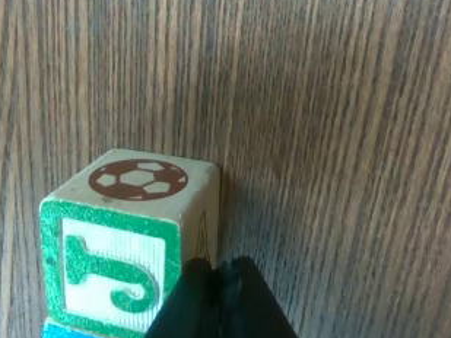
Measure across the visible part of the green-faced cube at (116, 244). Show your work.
True size ≈ 3.7 cm
Edges: (42, 241), (214, 250)
Apparent size = √((214 − 42)² + (250 − 241)²) = 172 px
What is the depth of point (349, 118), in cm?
10.4
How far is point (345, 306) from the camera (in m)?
0.116
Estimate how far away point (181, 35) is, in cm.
10.8
